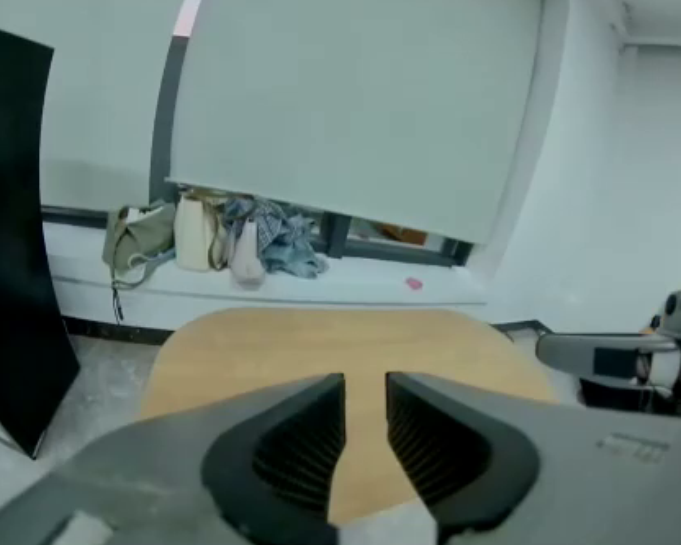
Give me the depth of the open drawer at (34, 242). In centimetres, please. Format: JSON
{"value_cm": null}
At which pixel can you see the table, and how far away, in centimetres? Format: JSON
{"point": [318, 347], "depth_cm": 54.7}
